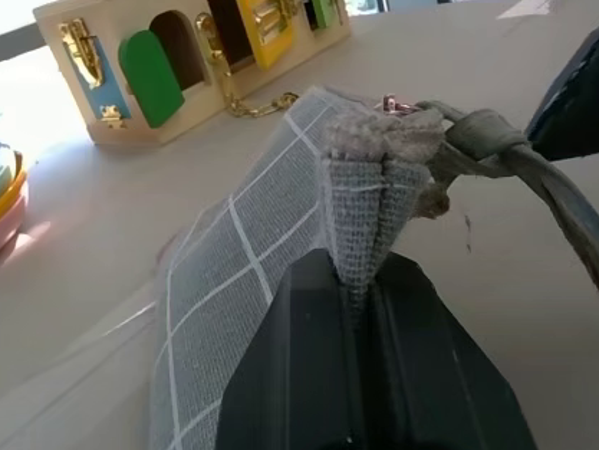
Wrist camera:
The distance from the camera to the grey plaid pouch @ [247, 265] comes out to 0.152m.
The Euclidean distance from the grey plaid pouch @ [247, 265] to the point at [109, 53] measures 0.362m.
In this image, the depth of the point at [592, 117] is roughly 0.129m.
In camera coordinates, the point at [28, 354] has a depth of 0.255m.
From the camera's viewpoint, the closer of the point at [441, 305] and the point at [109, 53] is the point at [441, 305].
